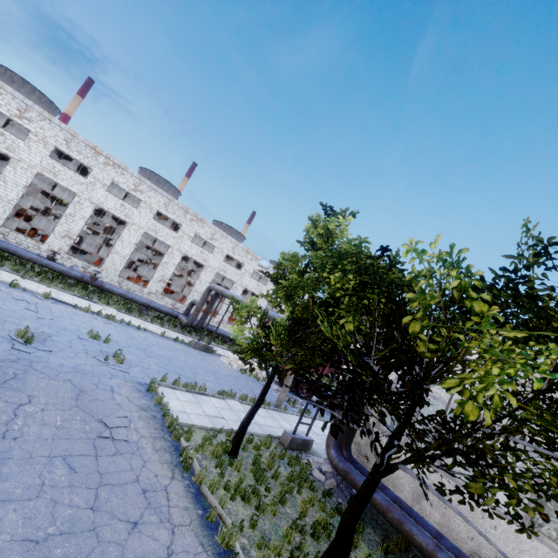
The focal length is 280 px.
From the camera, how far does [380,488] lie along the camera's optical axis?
10555 mm

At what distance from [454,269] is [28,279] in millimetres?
23837

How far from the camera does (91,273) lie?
26016 millimetres

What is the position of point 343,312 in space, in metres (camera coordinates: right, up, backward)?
(1.36, -0.71, -5.93)

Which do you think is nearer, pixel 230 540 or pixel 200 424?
pixel 230 540

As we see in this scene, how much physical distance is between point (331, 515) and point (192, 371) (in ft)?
34.3

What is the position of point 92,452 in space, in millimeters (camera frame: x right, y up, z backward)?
(-4670, -4364, -7000)

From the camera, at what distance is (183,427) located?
10.2 metres

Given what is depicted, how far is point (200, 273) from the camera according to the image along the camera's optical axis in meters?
32.4

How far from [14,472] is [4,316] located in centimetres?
920

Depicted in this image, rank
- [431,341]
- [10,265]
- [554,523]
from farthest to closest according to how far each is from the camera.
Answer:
[10,265]
[554,523]
[431,341]

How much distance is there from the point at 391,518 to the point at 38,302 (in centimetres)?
1919

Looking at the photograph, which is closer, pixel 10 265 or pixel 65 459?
pixel 65 459

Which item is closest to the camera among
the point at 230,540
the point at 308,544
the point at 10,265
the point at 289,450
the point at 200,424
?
the point at 230,540

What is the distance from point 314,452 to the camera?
1406 cm

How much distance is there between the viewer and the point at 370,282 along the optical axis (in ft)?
20.9

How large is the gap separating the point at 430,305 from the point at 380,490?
33.3 ft

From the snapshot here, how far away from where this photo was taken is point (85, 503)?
565 cm

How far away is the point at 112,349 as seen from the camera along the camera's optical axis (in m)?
14.1

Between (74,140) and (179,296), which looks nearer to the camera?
(74,140)

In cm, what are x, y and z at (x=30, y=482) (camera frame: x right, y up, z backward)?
(-490, -402, -551)

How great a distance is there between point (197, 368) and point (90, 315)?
753 centimetres

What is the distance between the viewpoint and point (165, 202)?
2864 centimetres
